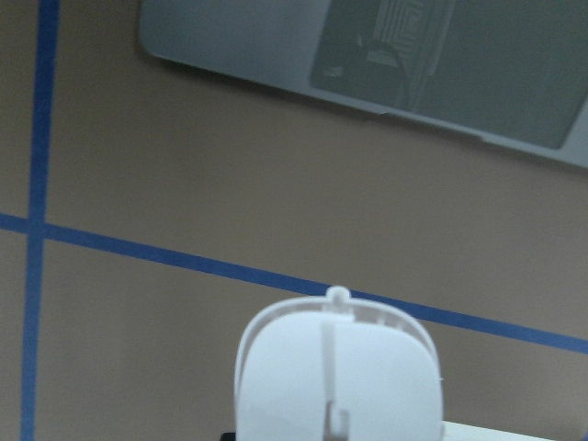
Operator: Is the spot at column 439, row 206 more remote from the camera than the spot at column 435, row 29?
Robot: yep
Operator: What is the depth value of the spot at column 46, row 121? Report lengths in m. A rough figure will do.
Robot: 0.23 m
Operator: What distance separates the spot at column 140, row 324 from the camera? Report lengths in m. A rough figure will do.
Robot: 0.28 m
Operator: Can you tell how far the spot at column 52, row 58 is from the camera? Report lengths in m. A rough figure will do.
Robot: 0.22 m
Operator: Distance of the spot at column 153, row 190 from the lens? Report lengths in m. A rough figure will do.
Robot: 0.25 m
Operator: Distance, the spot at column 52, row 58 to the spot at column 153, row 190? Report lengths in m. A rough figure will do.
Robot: 0.08 m
